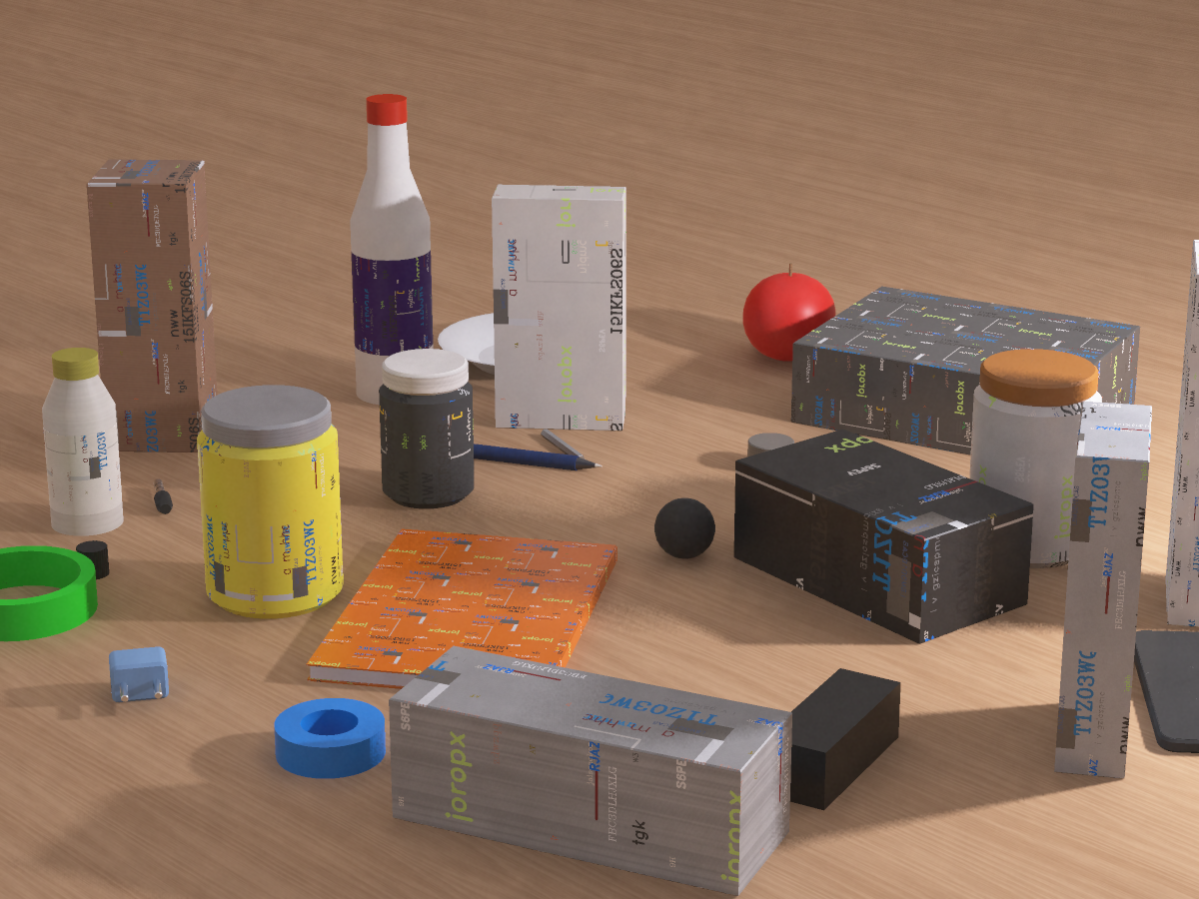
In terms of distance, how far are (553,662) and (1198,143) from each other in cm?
145.7

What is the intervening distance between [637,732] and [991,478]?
0.447 m

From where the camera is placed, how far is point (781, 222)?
246.5cm

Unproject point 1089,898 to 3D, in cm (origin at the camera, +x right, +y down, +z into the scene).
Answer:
(24.4, 22.4, 129.9)

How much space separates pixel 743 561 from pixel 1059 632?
8.55 inches

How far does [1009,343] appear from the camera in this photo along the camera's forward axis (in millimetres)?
1922

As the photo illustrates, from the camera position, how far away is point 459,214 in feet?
8.179

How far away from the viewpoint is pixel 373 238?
1.939 m

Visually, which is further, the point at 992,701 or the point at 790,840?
the point at 992,701

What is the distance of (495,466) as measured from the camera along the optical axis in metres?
1.862

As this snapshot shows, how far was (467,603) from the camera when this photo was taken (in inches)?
63.40

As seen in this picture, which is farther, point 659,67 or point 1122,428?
point 659,67

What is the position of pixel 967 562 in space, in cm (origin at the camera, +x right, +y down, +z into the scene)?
(22.4, 6.9, 158.6)

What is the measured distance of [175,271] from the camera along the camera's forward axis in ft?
6.038

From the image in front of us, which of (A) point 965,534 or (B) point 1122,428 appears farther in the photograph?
(A) point 965,534

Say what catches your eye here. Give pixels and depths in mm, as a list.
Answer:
- ball [684,527]: 1681 mm
- box [593,767]: 1312 mm

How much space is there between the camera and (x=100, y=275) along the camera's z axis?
1.844 metres

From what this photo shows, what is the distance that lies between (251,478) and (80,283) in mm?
765
